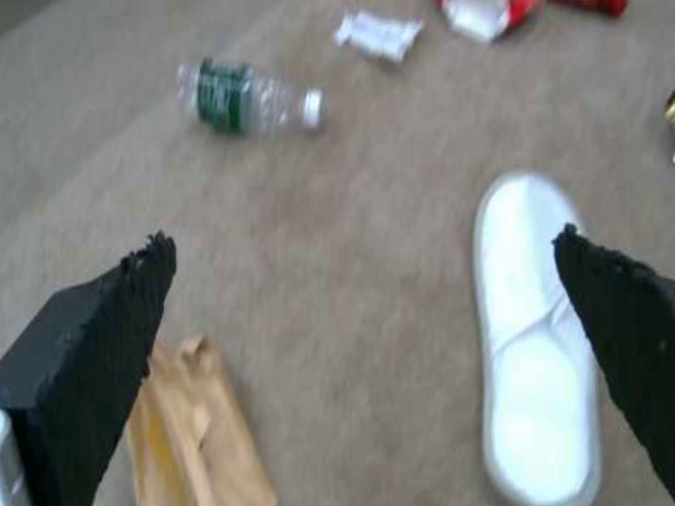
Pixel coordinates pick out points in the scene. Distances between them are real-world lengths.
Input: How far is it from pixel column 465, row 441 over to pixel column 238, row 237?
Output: 10.8 inches
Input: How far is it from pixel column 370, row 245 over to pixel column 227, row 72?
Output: 9.1 inches
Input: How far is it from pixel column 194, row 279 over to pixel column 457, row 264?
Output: 10.6 inches
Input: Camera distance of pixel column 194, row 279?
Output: 18.9 inches
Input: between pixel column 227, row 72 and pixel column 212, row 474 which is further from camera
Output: Pixel column 227, row 72
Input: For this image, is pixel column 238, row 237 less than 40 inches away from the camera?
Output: Yes
